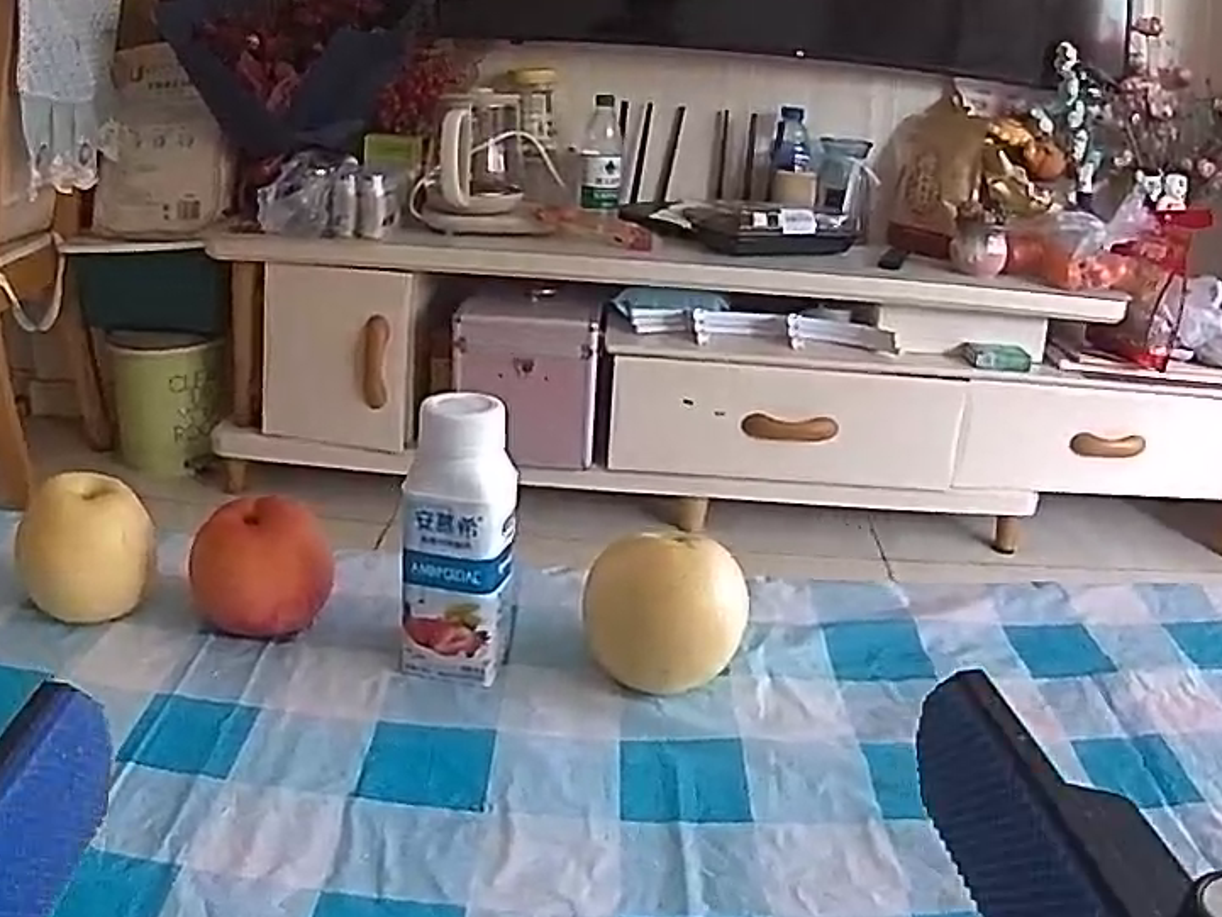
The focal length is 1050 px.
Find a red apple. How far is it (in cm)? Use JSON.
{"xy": [256, 570], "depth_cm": 50.8}
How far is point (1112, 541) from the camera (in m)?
1.608
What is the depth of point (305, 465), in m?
1.820
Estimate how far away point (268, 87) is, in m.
1.557
